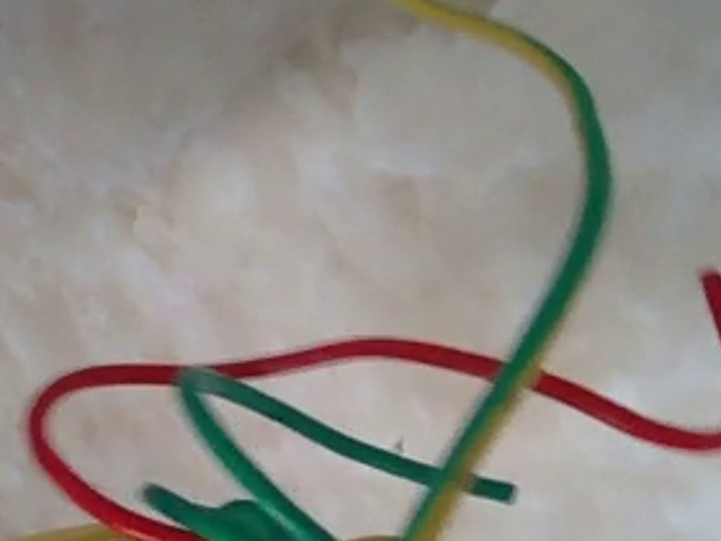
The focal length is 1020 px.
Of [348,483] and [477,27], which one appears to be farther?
[348,483]

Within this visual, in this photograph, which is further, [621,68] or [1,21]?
[1,21]

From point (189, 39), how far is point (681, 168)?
0.408 ft

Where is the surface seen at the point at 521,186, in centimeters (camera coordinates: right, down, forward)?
(3.1, -1.6, 21.1)

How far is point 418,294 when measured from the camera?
0.240m

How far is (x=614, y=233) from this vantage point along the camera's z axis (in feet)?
0.661

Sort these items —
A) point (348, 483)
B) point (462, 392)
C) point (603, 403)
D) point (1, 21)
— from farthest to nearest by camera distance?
point (1, 21), point (348, 483), point (462, 392), point (603, 403)

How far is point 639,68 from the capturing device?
0.611 ft

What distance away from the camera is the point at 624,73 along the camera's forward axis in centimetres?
18.9

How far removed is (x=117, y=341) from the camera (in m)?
0.341

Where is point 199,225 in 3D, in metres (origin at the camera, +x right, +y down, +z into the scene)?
(-0.045, -0.012, 0.284)

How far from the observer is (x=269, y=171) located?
257 millimetres

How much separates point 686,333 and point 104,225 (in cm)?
18.5

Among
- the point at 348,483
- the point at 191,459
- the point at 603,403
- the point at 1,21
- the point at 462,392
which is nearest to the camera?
the point at 603,403

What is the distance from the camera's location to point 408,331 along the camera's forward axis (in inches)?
9.73

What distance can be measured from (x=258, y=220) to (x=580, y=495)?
105mm

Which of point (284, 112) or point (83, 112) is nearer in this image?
point (284, 112)

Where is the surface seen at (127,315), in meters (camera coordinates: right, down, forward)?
(-0.077, 0.015, 0.330)

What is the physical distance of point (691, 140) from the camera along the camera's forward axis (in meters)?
0.185

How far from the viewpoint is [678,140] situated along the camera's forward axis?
0.613 feet

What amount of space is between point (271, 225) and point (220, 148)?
0.024 meters

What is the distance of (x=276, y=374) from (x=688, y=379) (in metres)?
0.121

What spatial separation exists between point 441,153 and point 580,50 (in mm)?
38
